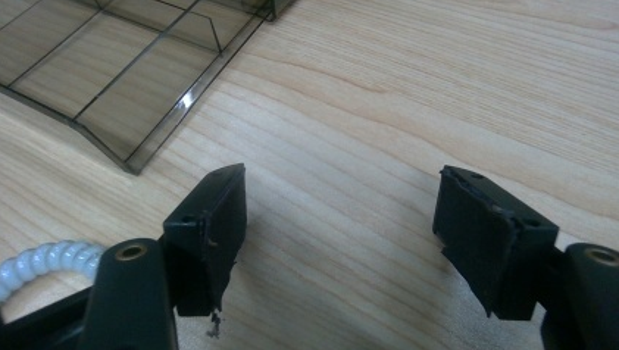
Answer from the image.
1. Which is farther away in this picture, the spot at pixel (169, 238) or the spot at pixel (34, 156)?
The spot at pixel (34, 156).
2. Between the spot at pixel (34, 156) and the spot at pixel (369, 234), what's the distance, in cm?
12.7 centimeters.
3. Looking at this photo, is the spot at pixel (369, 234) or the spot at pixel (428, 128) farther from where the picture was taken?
The spot at pixel (428, 128).
